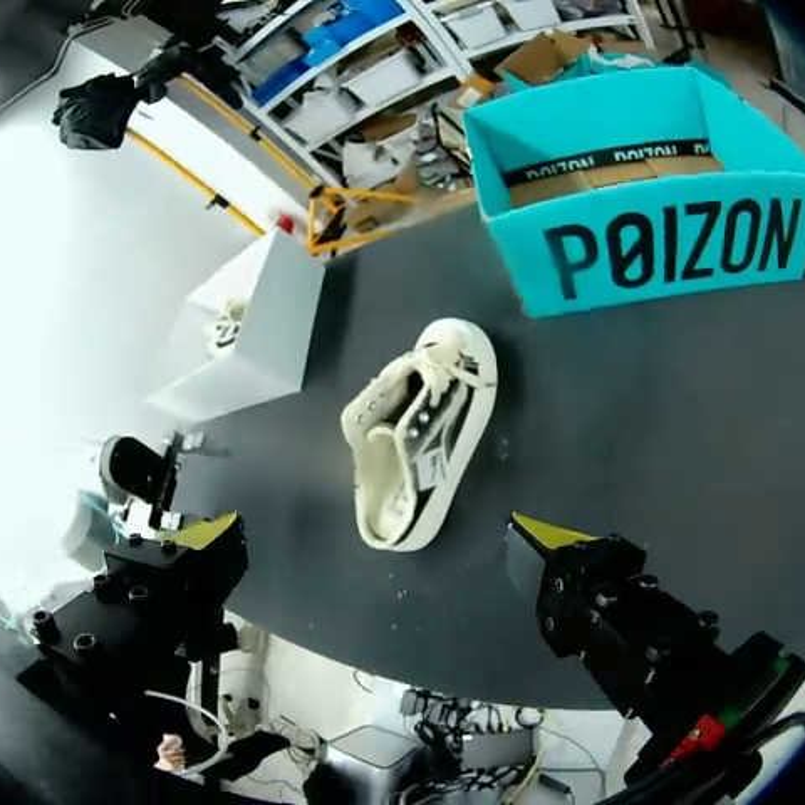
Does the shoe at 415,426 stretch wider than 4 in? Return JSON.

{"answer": true}

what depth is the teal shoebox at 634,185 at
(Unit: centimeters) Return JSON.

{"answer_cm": 18.4}

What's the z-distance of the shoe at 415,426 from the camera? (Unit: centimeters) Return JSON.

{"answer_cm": 31.2}

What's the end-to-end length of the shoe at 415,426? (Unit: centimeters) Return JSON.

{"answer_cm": 25.0}

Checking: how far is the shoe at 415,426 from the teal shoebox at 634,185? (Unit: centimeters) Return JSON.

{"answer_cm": 28.7}

